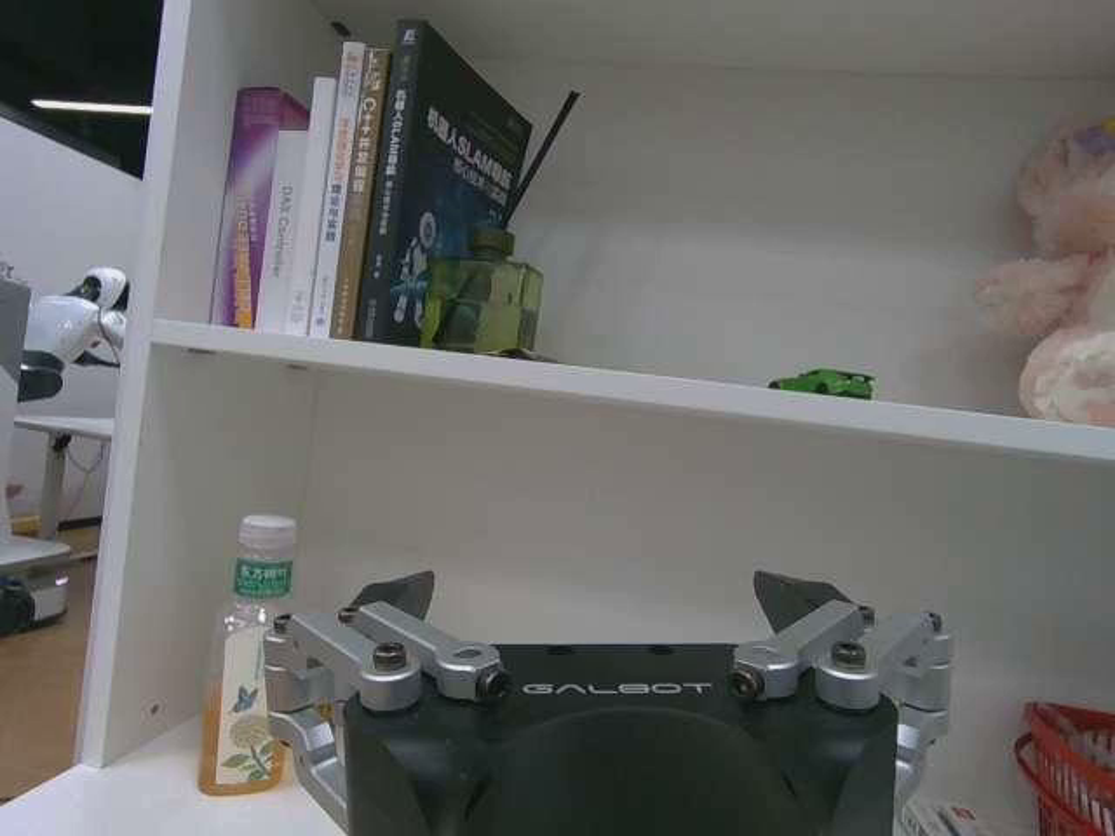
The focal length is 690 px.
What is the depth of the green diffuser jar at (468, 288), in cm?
59.2
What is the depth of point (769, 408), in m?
0.426
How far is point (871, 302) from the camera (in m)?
0.637
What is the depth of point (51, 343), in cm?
259.2
